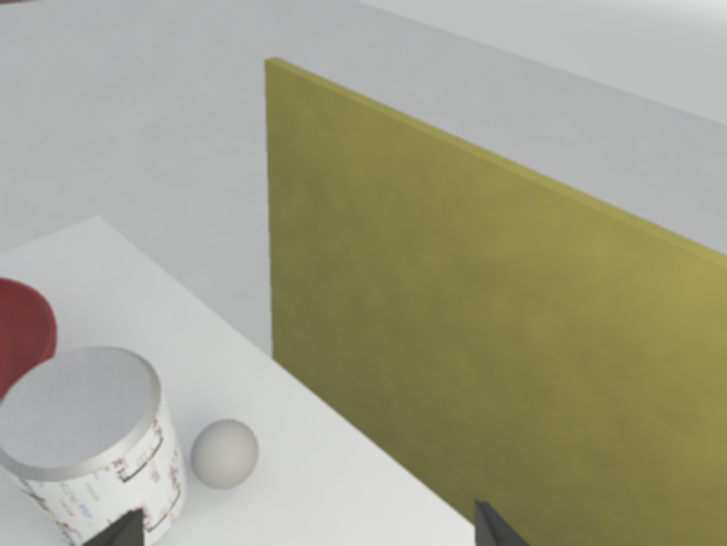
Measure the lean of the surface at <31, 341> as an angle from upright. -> 50 degrees
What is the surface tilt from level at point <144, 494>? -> 90 degrees
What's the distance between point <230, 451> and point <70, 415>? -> 98 mm
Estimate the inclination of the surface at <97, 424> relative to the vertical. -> 90 degrees
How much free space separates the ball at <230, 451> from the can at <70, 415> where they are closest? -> 4 mm
